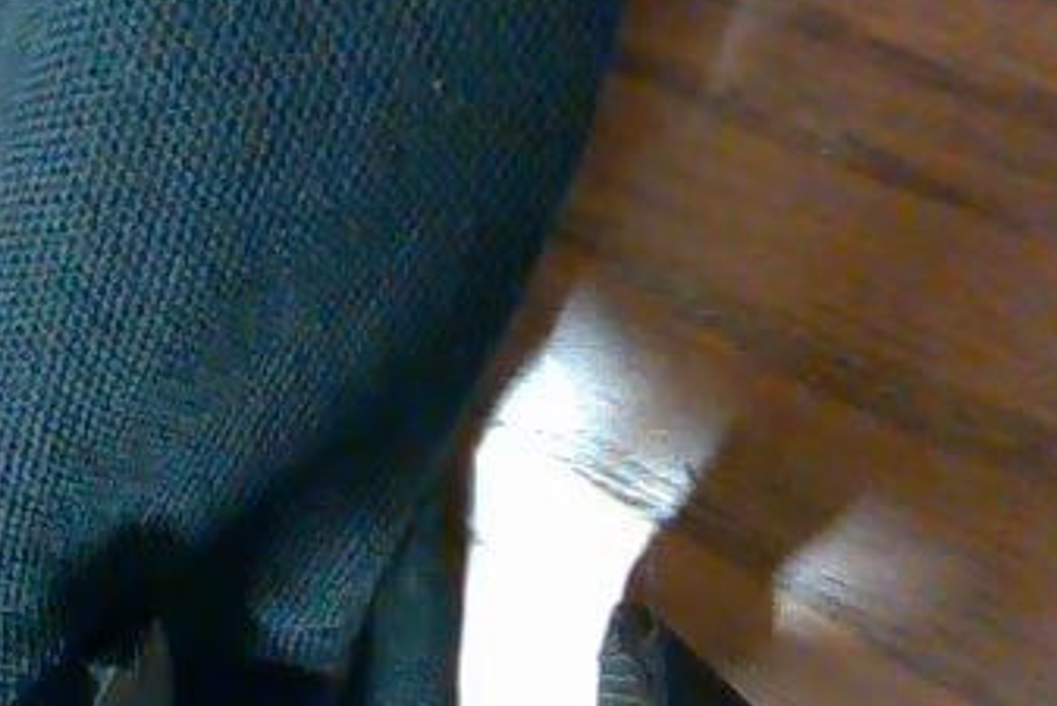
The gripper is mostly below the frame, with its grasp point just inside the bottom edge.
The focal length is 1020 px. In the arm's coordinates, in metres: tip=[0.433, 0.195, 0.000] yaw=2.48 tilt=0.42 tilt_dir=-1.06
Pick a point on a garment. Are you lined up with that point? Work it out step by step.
Garment: at (246, 32)
Where the gripper would land: (414, 641)
Offset right in the picture: about -0.009 m
Offset up in the picture: about 0.059 m
Picture right, in the arm's axes = (cos(yaw), sin(yaw)) = (cos(2.48), sin(2.48)) = (-0.789, 0.614)
Picture up, in the arm's axes = (-sin(yaw), cos(yaw)) = (-0.614, -0.789)
Move = offset right * picture right + offset up * picture up = -0.009 * (-0.789, 0.614) + 0.059 * (-0.614, -0.789) = (-0.029, -0.052) m
New position = tip + move = (0.433, 0.195) + (-0.029, -0.052) = (0.404, 0.143) m
Length of the move = sqrt((-0.029)^2 + (-0.052)^2) = 0.060 m
Lined up (within 0.02 m)? 0.060 >= 0.02, so no
